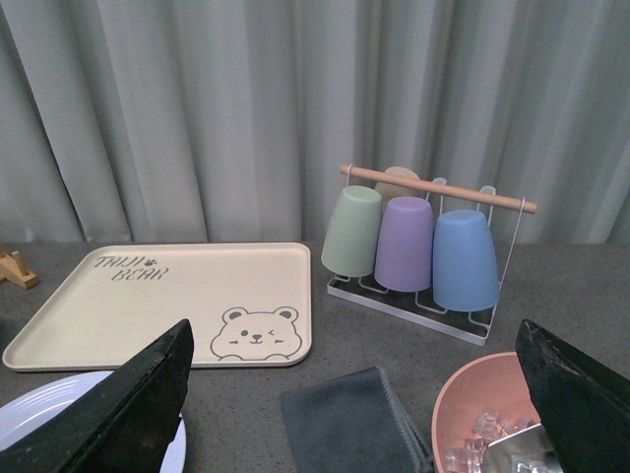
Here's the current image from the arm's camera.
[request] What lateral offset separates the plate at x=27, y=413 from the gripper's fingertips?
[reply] 299 mm to the left
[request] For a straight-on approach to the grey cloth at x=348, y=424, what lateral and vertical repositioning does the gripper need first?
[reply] 25 mm to the right; 288 mm down
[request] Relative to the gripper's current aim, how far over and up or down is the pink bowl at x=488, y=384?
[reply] 152 mm to the right; 226 mm down
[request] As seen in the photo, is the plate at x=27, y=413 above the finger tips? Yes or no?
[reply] no
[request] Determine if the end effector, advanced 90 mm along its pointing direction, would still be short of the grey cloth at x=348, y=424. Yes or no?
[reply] yes
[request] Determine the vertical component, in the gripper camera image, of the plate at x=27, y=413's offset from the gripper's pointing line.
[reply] 276 mm down
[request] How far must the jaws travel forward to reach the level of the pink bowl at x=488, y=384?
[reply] approx. 170 mm
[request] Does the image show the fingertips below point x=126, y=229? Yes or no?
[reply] yes
